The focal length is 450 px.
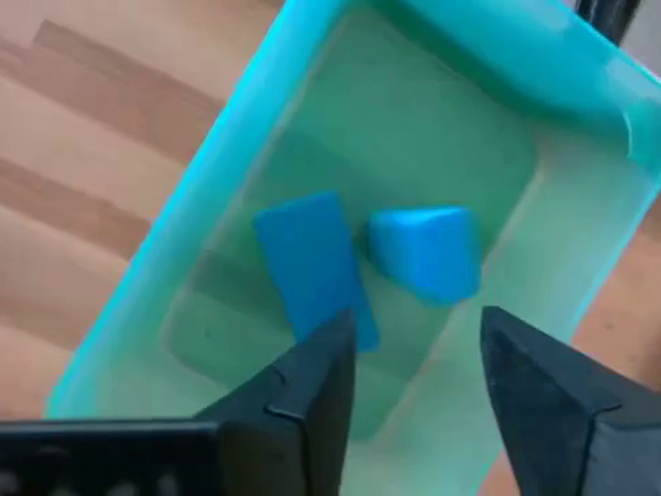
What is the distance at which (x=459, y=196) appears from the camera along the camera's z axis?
20.1 cm

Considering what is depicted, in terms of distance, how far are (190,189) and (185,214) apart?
0.013 metres

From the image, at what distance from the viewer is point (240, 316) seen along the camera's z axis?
0.651ft

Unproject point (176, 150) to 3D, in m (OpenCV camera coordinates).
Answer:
(-0.062, -0.040, 0.189)

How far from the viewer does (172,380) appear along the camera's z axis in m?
0.199

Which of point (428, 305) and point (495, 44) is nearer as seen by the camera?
point (495, 44)

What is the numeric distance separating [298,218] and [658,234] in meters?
0.188

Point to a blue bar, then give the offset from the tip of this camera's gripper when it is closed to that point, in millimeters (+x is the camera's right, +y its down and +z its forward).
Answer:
[317, 276], offset (-27, -9, 58)

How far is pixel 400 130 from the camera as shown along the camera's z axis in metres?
0.195

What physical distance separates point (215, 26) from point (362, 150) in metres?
0.077

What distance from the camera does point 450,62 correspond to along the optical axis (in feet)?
0.630

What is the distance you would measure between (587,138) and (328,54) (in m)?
0.115

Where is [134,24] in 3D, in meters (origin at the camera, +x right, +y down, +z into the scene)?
(-0.076, -0.088, 0.183)

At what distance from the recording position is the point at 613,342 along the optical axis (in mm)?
217

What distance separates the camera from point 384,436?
211 millimetres

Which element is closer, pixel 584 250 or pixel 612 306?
pixel 584 250

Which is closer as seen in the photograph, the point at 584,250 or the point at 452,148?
the point at 584,250

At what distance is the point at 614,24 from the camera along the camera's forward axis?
14.7 centimetres
